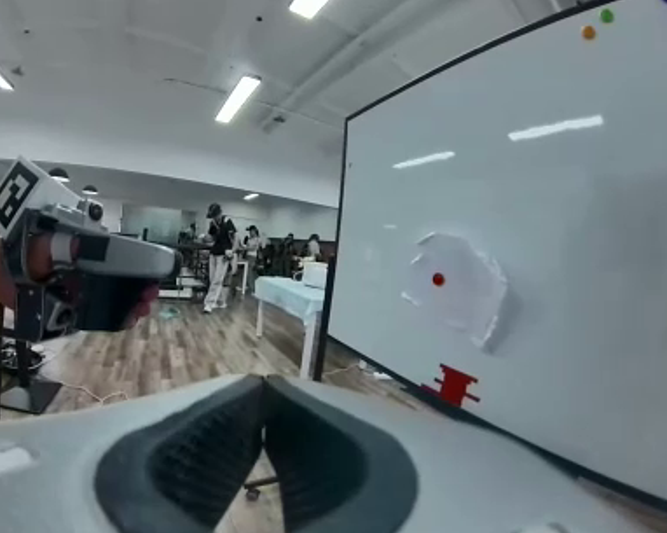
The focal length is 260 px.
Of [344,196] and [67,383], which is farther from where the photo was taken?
[67,383]

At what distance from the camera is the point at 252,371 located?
235.5cm

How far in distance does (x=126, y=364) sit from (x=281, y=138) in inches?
180.89

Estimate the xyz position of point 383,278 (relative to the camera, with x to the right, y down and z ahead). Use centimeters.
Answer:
(16.3, 4.0, 88.6)

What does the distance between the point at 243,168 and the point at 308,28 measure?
8.829ft

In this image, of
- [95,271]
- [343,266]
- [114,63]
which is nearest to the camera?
[95,271]

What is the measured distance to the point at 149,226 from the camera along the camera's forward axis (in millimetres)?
4570

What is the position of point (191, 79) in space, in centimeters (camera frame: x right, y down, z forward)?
(-203.0, -287.1, 303.3)

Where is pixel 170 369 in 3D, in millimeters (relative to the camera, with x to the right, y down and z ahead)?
(-1406, 968, 1996)

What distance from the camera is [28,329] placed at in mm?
117

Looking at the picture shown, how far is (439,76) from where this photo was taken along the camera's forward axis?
69.5 centimetres

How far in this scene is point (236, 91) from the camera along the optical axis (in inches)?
98.10

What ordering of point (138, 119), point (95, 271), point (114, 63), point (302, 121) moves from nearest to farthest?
point (95, 271) < point (114, 63) < point (138, 119) < point (302, 121)

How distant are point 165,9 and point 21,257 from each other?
370.2cm

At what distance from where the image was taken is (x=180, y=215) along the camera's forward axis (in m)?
4.931

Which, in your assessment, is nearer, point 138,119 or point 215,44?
point 215,44

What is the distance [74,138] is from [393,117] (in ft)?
16.162

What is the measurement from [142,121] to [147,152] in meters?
0.561

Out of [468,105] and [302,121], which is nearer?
[468,105]

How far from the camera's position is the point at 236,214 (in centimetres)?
536.3

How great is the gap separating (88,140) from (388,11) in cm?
474.2

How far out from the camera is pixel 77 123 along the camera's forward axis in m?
2.602

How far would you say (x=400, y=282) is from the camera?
2.704ft
